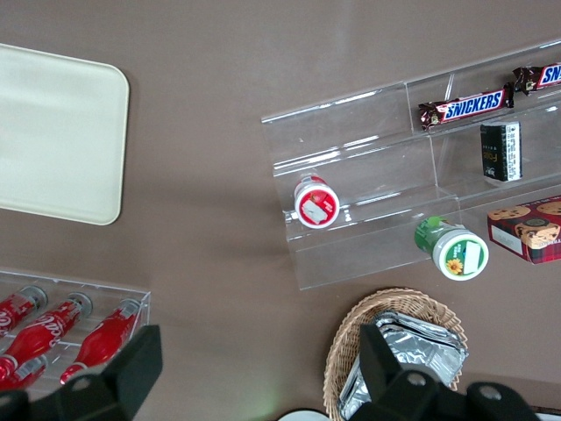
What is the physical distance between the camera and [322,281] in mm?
522

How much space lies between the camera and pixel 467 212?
0.523m

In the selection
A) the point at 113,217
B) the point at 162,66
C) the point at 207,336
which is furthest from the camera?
the point at 207,336

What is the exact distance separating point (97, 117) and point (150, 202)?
0.505ft

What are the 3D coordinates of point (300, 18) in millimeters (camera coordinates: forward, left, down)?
(513, -21, -278)

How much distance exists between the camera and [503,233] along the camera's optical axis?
41.4 centimetres

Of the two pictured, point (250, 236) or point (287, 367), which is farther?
point (287, 367)

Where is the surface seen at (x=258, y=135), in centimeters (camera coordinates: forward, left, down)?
(55.2, 4.4, -11.5)

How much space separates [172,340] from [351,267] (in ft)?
1.199

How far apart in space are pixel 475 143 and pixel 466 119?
0.088 meters

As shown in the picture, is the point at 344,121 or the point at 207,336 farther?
the point at 207,336

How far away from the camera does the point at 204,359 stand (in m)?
0.647

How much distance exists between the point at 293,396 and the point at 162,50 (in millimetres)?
642

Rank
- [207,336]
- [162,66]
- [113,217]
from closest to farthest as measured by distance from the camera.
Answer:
1. [162,66]
2. [113,217]
3. [207,336]

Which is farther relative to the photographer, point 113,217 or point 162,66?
point 113,217

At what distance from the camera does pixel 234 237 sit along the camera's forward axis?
0.591m

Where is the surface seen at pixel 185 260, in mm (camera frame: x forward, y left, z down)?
(603, 174, 90)

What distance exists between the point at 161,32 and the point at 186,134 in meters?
0.151

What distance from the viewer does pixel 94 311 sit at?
2.027ft

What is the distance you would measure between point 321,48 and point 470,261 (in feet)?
1.188

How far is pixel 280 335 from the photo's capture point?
0.633 m

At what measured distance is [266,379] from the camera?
654mm

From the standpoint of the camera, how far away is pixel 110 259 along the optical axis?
0.605 metres
